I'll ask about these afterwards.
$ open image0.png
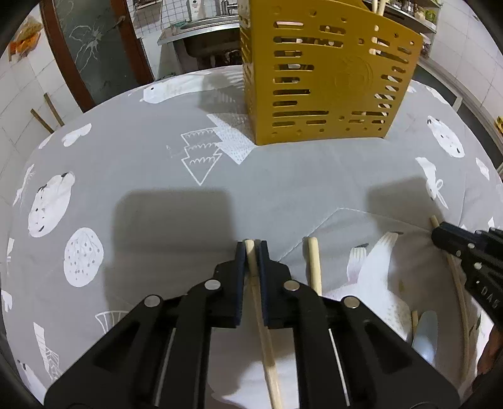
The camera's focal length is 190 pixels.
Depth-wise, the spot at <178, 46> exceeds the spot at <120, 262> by 46.7 cm.
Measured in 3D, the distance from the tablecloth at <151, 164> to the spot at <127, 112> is 12.9 cm.
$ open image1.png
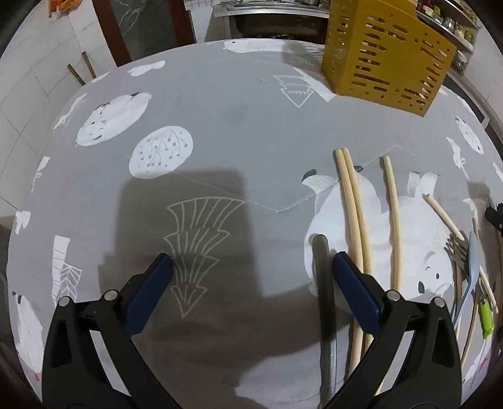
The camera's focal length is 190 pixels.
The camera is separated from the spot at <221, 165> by 14.1 cm.
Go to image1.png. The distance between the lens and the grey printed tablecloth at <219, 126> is 16.0 cm.
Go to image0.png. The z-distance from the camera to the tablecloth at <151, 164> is 16.1 cm.
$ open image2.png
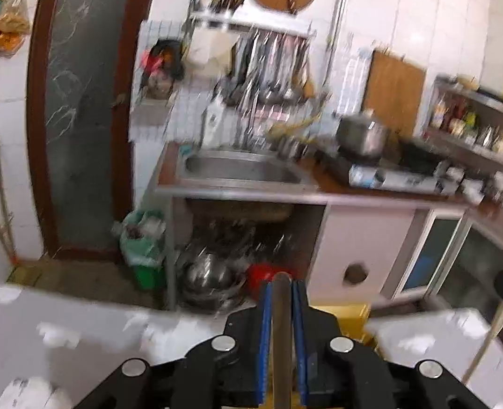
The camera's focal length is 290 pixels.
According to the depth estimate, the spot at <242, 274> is 131.4 cm from the camera.
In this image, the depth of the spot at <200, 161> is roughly 117.9 cm.
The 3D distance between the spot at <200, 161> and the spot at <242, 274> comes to 54.4 cm.
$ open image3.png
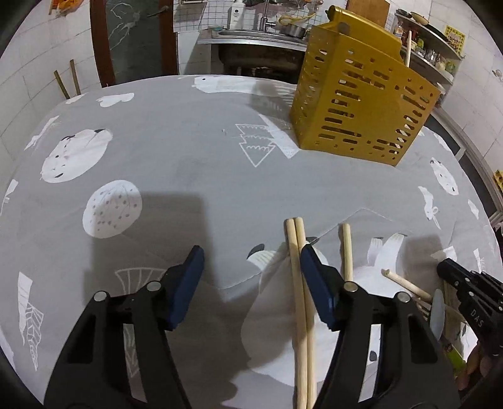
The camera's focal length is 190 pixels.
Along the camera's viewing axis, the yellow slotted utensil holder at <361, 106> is 15.0 cm out.
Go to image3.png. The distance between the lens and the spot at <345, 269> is 12.4 cm.
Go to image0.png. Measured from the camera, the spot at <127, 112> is 21.0 cm away.
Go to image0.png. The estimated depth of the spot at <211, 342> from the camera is 9.4 cm.
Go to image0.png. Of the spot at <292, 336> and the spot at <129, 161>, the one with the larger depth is the spot at <129, 161>.
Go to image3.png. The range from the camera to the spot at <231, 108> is 22.4 cm.
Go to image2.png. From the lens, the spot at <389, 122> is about 154.9 cm away.
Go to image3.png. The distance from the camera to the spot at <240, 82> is 26.6 cm.
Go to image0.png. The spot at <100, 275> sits 11.2 cm from the camera.
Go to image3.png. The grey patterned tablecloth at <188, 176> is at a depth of 15.9 cm.
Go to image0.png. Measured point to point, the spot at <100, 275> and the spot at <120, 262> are 2.6 cm apart.
